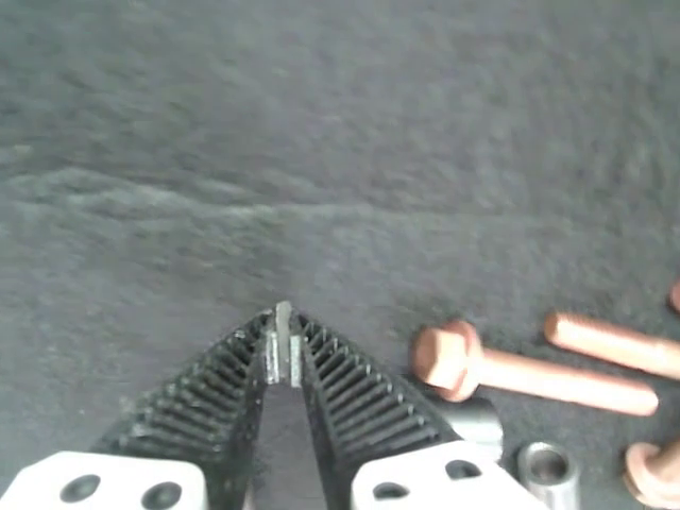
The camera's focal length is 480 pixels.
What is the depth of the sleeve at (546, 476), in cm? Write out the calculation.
Real span ≈ 1.6 cm
Endpoints: (519, 476), (579, 476)
Span in the image = 579 - 519 = 60 px
Depth = focal length × real span / span in the image = 480 × 1.6 / 60 = 12.8 cm
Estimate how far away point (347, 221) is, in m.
0.107
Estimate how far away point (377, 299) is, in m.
0.117
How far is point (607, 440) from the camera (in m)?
0.142
